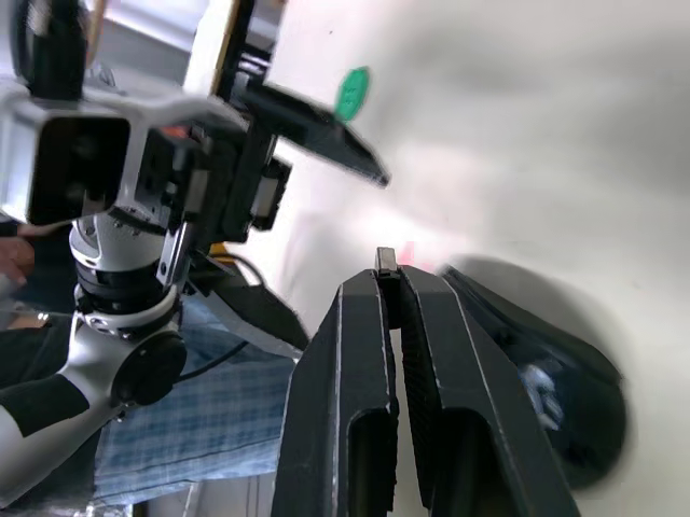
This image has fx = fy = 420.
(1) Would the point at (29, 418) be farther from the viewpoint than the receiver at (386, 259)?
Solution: Yes
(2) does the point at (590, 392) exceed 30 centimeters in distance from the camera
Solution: No
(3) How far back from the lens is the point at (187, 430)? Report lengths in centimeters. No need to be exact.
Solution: Roughly 64 centimeters
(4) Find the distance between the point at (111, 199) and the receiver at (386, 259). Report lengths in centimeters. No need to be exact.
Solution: Roughly 13 centimeters
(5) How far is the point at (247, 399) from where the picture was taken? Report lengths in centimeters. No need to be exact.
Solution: Roughly 68 centimeters
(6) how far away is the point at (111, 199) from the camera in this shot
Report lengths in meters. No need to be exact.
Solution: Roughly 0.17 meters
